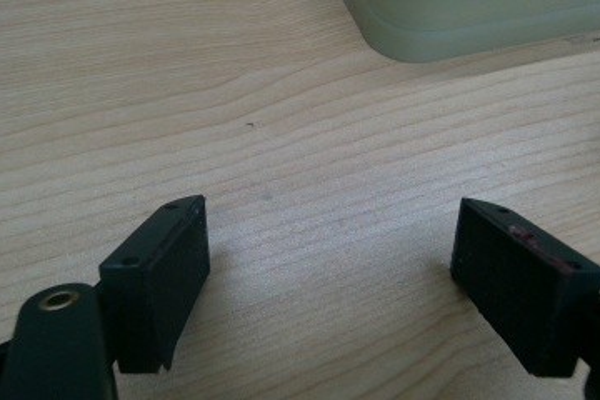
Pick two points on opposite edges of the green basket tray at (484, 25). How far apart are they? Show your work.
Real span: about 10.4 cm
Edge pixels: (360, 31), (595, 31)
Span in pixels = 595 - 360 = 235 px
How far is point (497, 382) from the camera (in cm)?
9.1
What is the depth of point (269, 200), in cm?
11.6
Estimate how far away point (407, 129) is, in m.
0.13
